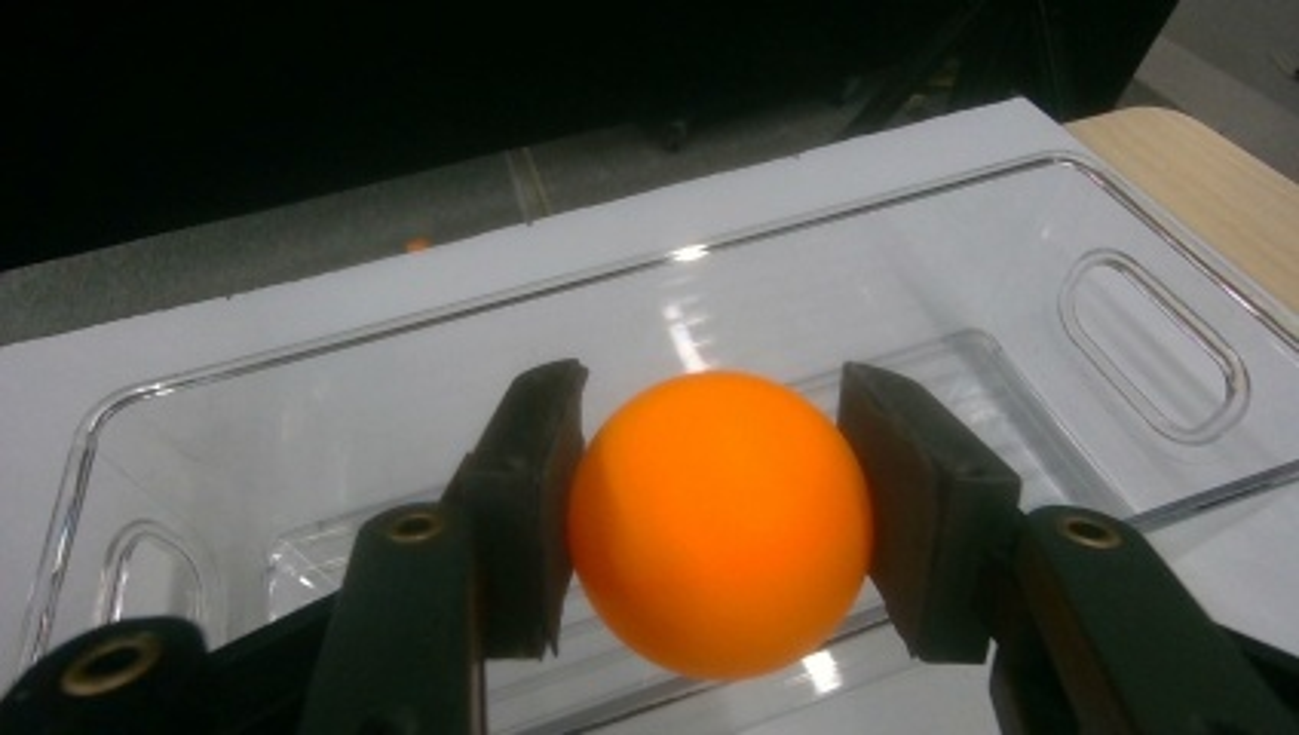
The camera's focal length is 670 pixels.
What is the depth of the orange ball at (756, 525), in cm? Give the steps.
Real size: about 3.8 cm
Edge pixels: (571, 525), (871, 525)
Size in pixels = 871 - 571 = 300 px
Depth = focal length * real size / size in pixels = 670 * 3.8 / 300 = 8.5 cm
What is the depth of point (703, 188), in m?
0.294
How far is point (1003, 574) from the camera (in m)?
0.071
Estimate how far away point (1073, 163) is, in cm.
18.0
